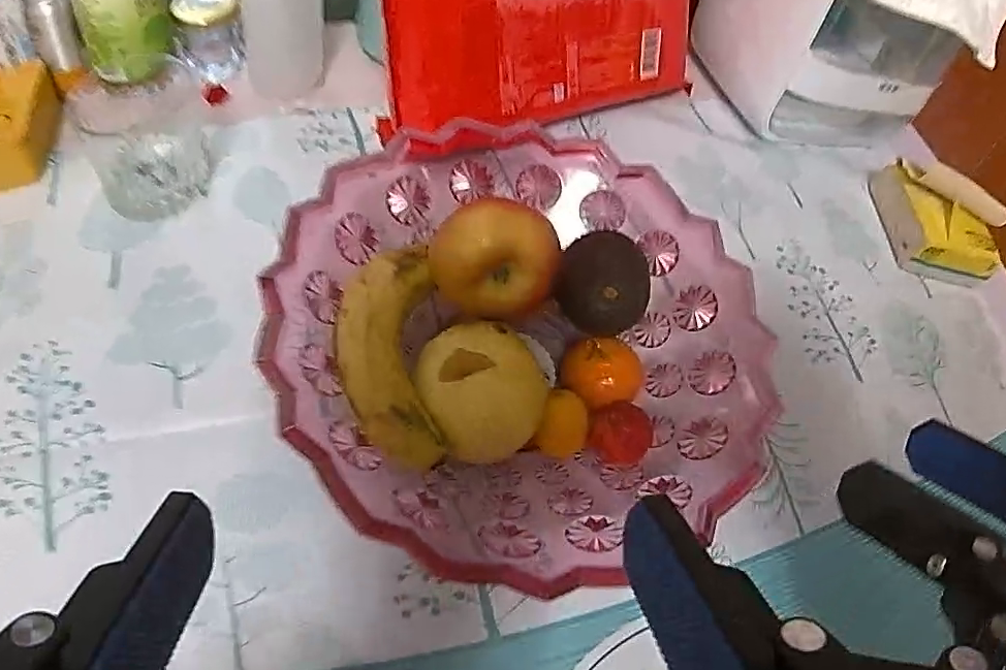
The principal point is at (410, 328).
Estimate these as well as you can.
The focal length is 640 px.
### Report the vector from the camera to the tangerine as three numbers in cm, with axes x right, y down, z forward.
(10.3, 2.0, 33.1)

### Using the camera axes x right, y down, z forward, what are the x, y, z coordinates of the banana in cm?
(-1.7, 0.7, 30.0)

